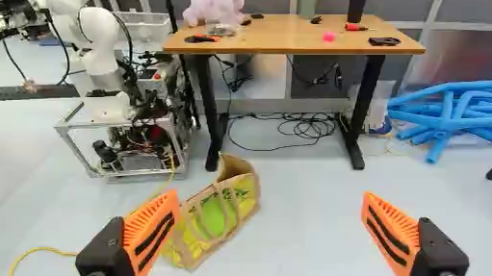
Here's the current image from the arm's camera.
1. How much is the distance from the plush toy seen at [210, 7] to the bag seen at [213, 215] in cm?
96.3
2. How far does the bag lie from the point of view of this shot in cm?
95.5
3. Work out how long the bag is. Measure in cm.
49.8
